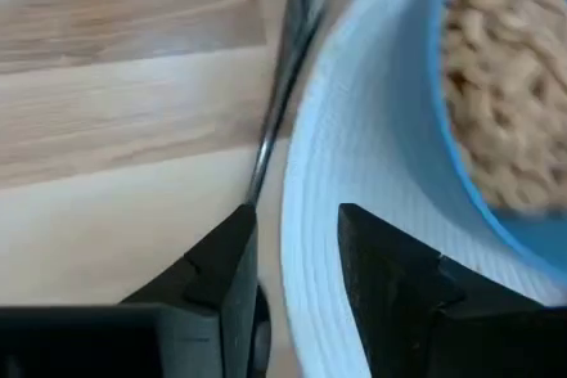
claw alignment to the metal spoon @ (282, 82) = Left: 0 mm, up: 19 mm
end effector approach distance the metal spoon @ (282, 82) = 93 mm
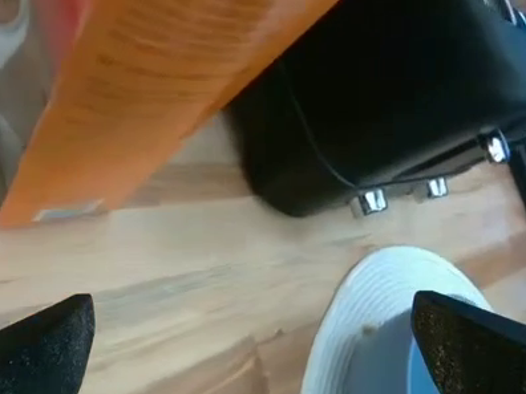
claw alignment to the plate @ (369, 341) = Right: 94 mm, down: 109 mm
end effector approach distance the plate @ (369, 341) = 152 mm
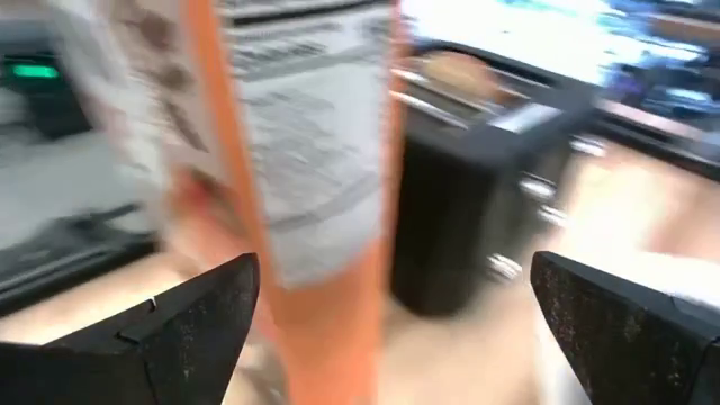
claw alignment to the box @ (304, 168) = Left: 27 mm, up: 29 mm
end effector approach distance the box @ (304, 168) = 7 mm
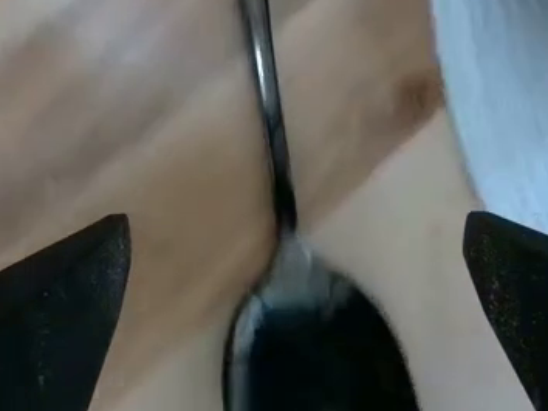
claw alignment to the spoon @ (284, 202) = Left: 2 mm, up: 1 mm
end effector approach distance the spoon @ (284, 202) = 16 mm
